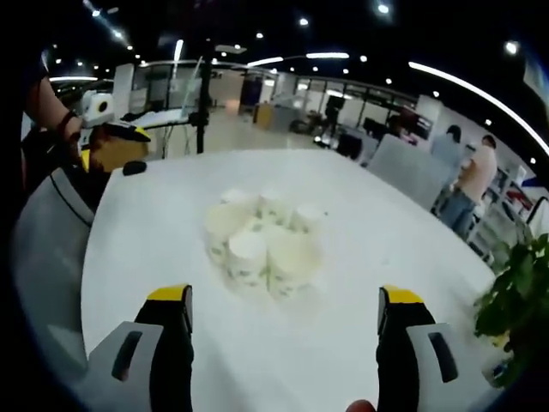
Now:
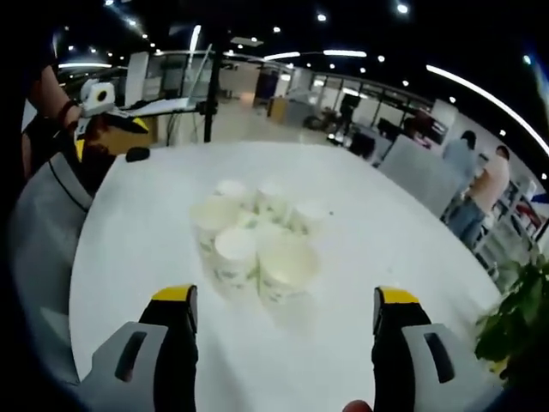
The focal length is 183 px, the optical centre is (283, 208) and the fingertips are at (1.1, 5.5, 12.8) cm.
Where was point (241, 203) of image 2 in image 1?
[245, 209]
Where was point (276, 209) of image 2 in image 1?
[278, 213]
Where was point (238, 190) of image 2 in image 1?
[240, 197]
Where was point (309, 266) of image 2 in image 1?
[312, 261]
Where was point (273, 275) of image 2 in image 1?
[283, 270]
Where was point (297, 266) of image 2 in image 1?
[304, 260]
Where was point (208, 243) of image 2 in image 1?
[220, 246]
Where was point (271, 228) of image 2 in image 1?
[275, 230]
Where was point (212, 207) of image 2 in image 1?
[220, 213]
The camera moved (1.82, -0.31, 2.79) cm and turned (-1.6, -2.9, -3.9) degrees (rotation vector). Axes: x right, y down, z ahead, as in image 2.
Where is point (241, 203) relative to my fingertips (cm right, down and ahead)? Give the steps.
Same point in image 1: (245, 209)
Lens distortion: small
Corrected for the turn = (245, 209) rotated by (1.6, 2.9, 3.9) degrees = (255, 202)
Disparity in x = 255 - 241 = 14 px
Pixels from centre = 255 - 283 = -28 px
Depth = (focal length * move right - pixels from centre * move ahead) / disparity = (183 * 1.82 - (-28) * 2.79) / 14 = (333.06 - (-78.12)) / 14 = 411.18 / 14 = 29.4 cm
Right of the camera: about -6.9 cm
Down from the camera: about -0.8 cm
From the fingertips = (right, down, depth) - fingertips = (-6.9, -0.8, 29.4) - (1.1, 5.5, 12.8) = (-8.0, -6.3, 16.6) cm
Between the fingers? no
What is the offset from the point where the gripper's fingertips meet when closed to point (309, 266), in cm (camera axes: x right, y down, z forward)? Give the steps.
Same point in image 1: (312, 261)
Lens distortion: small
Corrected for the turn = (312, 261) rotated by (1.6, 2.9, 3.9) degrees = (318, 258)
Disparity in x = 318 - 309 = 9 px, too small to triangulate
Estimated depth: about 21.1 cm
Right of the camera: about 3.1 cm
Down from the camera: about 7.0 cm
From the fingertips = (right, down, depth) - fingertips = (3.1, 7.0, 21.1) - (1.1, 5.5, 12.8) = (2.0, 1.5, 8.3) cm
Between the fingers? no
